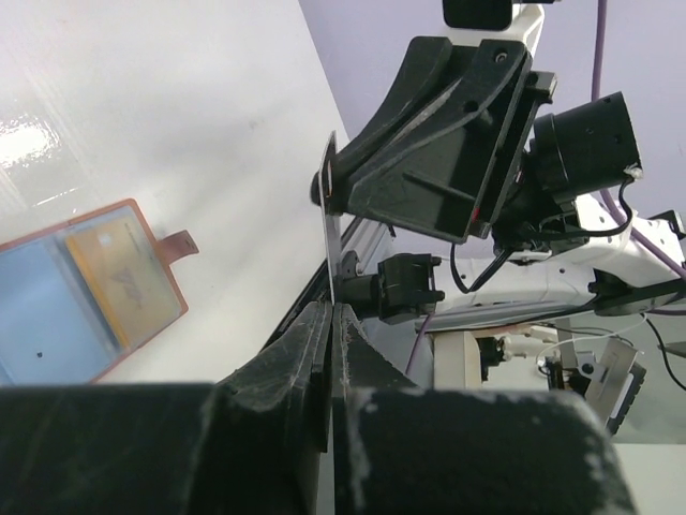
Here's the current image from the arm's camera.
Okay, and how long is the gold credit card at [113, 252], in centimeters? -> My estimate is 9.2 cm.
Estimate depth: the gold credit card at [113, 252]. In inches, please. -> Depth: 12.0 in.
